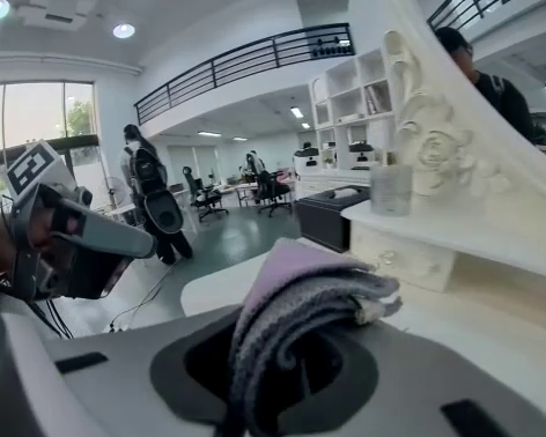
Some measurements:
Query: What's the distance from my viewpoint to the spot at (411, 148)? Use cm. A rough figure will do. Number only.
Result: 25
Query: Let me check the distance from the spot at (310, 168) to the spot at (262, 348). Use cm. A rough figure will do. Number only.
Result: 277
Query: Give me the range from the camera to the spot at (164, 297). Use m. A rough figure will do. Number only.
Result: 1.33
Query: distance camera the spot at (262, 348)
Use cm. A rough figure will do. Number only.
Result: 7
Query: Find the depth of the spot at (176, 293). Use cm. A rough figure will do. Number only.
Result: 139
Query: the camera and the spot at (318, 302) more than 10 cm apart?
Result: No.
